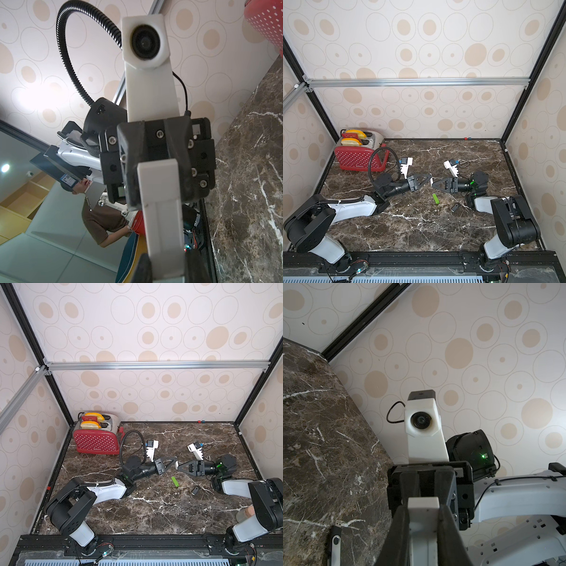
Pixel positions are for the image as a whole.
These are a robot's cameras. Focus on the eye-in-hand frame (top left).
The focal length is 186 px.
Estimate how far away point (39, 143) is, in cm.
83.2
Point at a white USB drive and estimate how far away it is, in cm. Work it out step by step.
Location: (160, 196)
Edges: (156, 160), (170, 278)
Size in pixels = √((170 - 156)² + (278 - 160)²) = 119 px
Actual size ≈ 5.5 cm
Distance from the camera = focal length × actual size / size in pixels = 186 × 5.5 / 119 = 8.6 cm
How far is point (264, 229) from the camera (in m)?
0.335
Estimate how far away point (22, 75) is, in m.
0.734
